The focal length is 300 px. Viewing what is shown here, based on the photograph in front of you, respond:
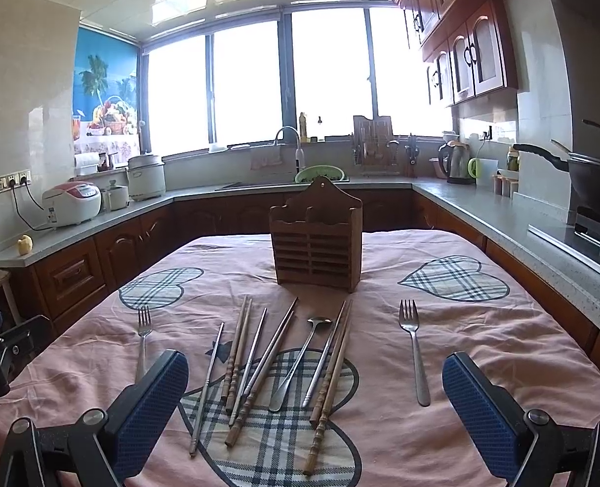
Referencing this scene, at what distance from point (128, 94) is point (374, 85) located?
206.0 centimetres

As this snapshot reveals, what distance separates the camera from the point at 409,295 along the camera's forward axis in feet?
1.526

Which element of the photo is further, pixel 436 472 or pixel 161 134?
pixel 161 134

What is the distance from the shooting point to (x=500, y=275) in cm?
48.4

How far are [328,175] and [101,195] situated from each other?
1.435m

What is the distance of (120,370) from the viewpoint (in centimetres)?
31.7

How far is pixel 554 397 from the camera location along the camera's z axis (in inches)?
7.92

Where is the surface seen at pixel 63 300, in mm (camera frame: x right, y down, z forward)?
(-944, 206, 921)

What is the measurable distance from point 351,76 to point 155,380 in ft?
8.110

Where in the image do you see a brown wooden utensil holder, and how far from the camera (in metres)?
[317,242], 0.500 metres

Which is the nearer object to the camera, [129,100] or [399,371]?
[399,371]

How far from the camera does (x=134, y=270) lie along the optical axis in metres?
1.413

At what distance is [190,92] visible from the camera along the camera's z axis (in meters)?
2.297

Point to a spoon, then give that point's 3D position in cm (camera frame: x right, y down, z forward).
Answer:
[286,385], at (-1.5, 14.9, 29.5)

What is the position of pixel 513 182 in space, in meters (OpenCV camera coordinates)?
(0.869, -0.268, 1.008)

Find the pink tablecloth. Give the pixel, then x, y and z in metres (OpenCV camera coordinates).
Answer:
(481, 335), at (0.228, 0.114, 0.321)

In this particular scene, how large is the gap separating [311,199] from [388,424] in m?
0.405

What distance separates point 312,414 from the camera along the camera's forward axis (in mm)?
251

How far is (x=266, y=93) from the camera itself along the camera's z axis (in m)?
2.239

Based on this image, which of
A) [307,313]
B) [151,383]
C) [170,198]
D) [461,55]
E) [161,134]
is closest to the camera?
[151,383]
